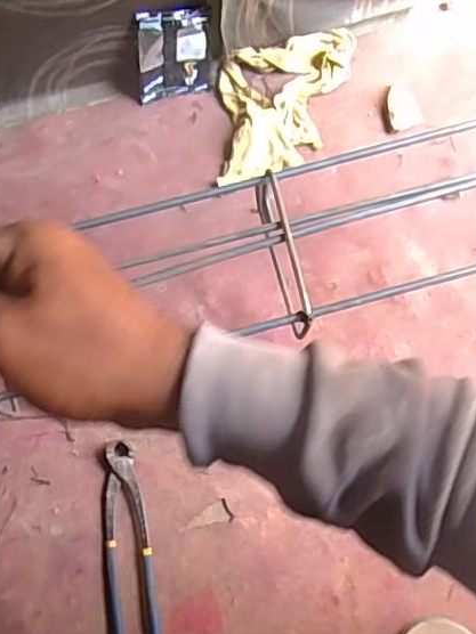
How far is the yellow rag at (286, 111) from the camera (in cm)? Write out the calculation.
Edge pixels: (348, 30), (219, 186)
Actual span ≈ 24.8 cm
Apparent span = √((348 − 219)² + (186 − 30)²) = 202 px
Focal length ≈ 650 px
Depth = focal length × actual span / apparent span = 650 × 24.8 / 202 = 79.8 cm
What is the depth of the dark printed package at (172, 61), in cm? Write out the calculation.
Edge pixels: (172, 8), (172, 95)
Actual span ≈ 10.3 cm
Apparent span = 95 − 8 = 87 px
Depth = focal length × actual span / apparent span = 650 × 10.3 / 87 = 77.0 cm
